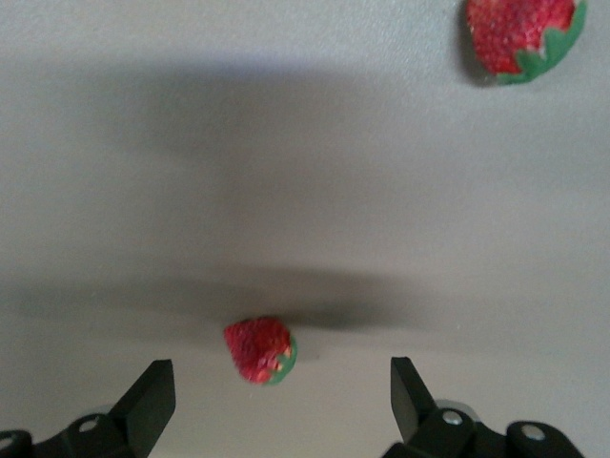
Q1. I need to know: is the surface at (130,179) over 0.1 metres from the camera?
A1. yes

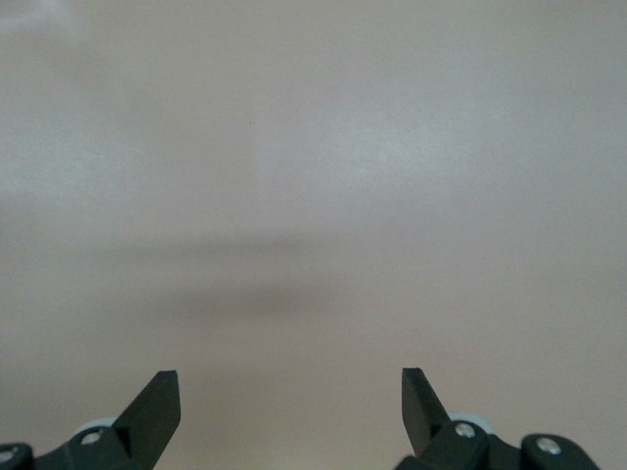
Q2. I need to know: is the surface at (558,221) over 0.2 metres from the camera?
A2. yes

